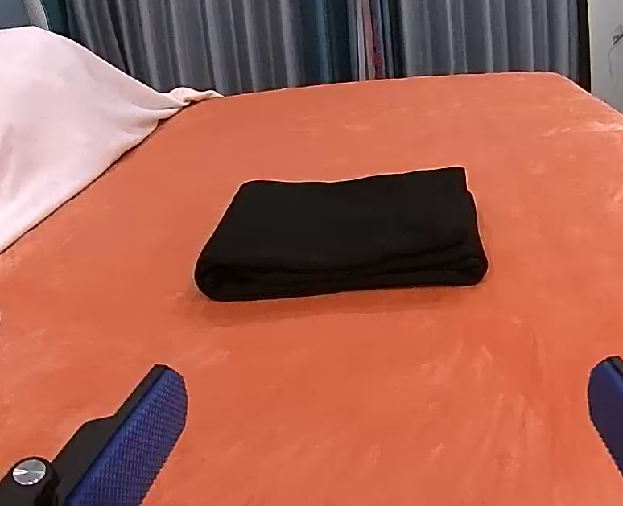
What's the range from the camera to the point at 174,498 (centimeters)? Answer: 29.9cm
Depth ordering question: the point at 237,198 in front of the pants at 347,235 relative to the camera? Answer: no
distance from the pants at 347,235 to the point at 516,15 (centimeters)? Answer: 172.6cm
